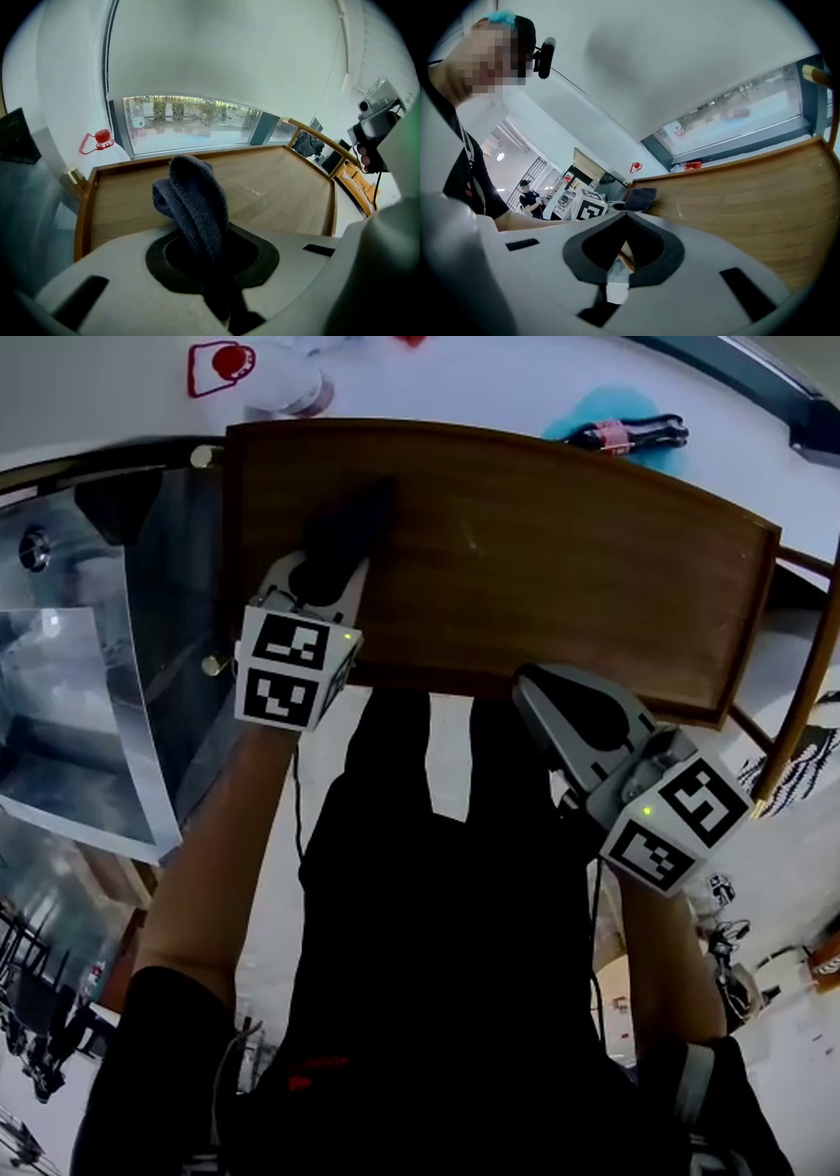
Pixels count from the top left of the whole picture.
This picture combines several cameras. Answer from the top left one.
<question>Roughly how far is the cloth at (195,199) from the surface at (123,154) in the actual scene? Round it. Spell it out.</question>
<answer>twenty-three centimetres</answer>
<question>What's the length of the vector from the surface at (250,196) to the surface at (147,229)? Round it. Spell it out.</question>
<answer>sixteen centimetres</answer>
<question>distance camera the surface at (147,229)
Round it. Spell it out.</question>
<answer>ten centimetres</answer>
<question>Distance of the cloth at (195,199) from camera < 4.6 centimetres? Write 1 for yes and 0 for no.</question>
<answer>0</answer>
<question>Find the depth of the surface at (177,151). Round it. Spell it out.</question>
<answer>sixty-one centimetres</answer>
